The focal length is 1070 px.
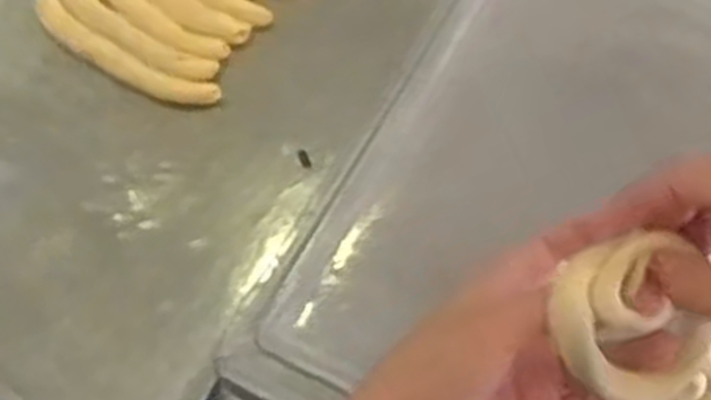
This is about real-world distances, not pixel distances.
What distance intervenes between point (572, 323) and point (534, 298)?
0.75 inches

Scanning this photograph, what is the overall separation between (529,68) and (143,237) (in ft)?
0.85

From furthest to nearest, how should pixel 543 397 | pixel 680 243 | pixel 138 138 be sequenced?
pixel 138 138
pixel 543 397
pixel 680 243

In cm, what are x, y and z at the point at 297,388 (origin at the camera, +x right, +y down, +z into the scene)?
(-3.0, 10.1, 58.8)

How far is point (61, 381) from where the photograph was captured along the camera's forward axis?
630 millimetres

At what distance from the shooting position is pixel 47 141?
71.8 cm

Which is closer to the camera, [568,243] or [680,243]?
[680,243]

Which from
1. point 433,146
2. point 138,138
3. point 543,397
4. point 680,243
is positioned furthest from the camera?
point 138,138

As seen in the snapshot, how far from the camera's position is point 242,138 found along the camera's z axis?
0.70m

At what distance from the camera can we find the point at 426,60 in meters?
0.67

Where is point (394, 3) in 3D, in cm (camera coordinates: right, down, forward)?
(2.8, -13.6, 73.6)

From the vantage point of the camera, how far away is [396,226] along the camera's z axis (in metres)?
0.62

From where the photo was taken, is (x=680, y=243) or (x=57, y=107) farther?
(x=57, y=107)

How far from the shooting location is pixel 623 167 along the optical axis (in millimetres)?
615

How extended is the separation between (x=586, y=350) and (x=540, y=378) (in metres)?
0.05

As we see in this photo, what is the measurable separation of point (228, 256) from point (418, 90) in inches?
5.97

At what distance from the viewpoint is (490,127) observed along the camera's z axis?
0.64 meters

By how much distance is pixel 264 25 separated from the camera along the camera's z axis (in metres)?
0.74

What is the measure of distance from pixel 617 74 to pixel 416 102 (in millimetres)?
128

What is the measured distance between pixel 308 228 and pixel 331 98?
0.378 feet

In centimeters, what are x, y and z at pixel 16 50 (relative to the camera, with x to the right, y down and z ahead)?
(-22.2, -10.0, 74.6)

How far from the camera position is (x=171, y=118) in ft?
2.36
